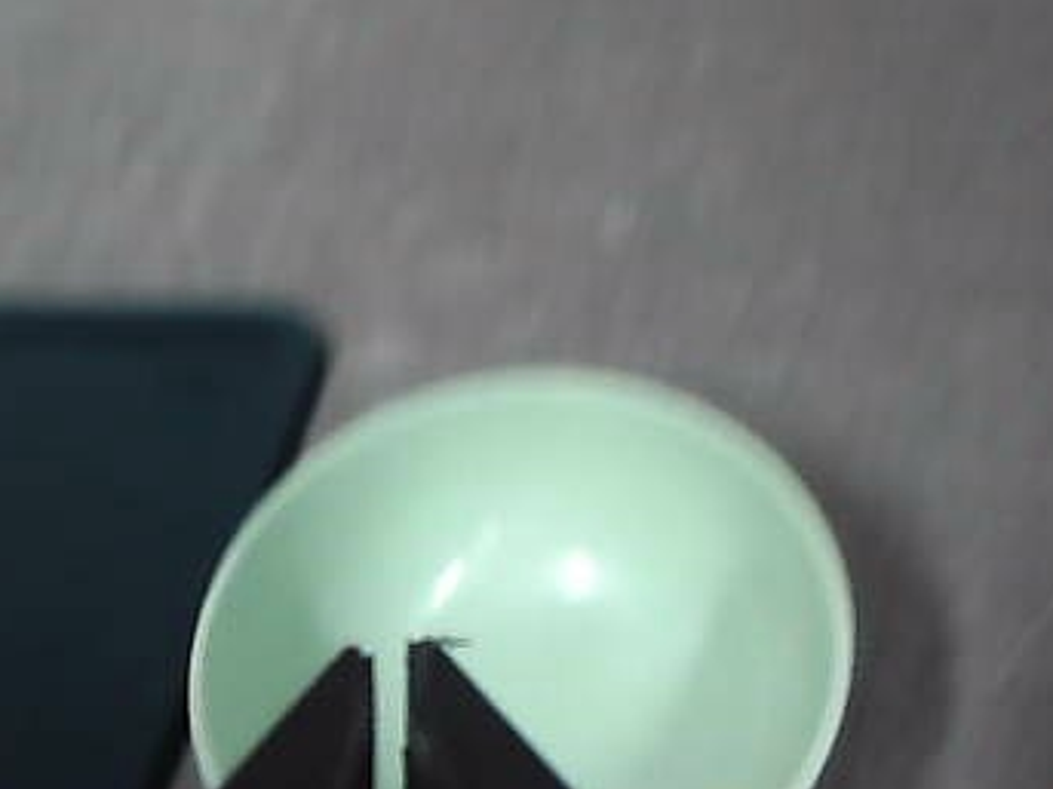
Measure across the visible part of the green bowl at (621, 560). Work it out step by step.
Real span ~ 14.0 cm
Opposite edges: (192, 704), (850, 597)
Span in pixels = sqrt((850 - 192)**2 + (704 - 597)**2) = 667 px
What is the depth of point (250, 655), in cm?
32.4
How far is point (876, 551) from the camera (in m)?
0.343
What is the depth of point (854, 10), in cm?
48.7
